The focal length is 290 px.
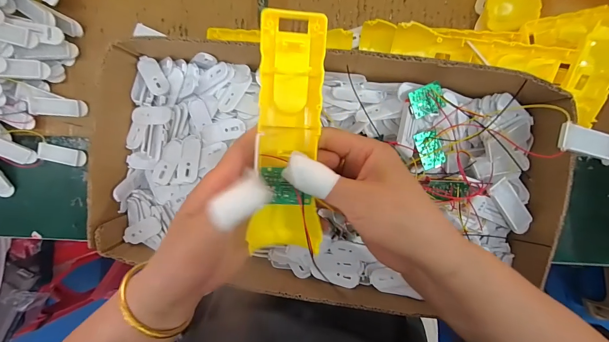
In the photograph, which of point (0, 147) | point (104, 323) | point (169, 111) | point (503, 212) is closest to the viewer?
point (104, 323)

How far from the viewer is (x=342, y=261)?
30.6 cm

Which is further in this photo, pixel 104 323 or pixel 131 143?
pixel 131 143

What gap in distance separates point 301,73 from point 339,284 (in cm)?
21.1

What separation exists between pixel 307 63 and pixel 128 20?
0.286 metres

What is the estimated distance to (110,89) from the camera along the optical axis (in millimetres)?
286

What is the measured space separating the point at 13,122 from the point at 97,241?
0.208 meters

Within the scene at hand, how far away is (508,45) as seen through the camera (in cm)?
27.3

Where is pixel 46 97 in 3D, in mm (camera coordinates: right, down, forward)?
(-309, -89, 351)

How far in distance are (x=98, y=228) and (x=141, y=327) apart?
0.134 m

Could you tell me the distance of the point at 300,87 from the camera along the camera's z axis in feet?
0.674

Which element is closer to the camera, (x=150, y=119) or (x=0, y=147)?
(x=150, y=119)

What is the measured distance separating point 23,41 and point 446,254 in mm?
464

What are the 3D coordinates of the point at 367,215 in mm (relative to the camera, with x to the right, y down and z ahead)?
(39, 27, 182)

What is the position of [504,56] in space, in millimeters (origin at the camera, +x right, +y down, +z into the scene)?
(194, -111, 285)

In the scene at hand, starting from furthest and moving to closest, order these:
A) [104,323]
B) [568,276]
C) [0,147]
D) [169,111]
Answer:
[568,276], [0,147], [169,111], [104,323]

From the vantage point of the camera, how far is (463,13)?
33.5cm

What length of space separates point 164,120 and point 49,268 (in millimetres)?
629

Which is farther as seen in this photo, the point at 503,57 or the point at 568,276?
the point at 568,276

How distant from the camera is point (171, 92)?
1.031 feet

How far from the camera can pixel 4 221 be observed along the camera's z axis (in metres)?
0.379

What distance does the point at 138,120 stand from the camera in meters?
0.317

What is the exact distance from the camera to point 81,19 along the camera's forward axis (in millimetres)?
358
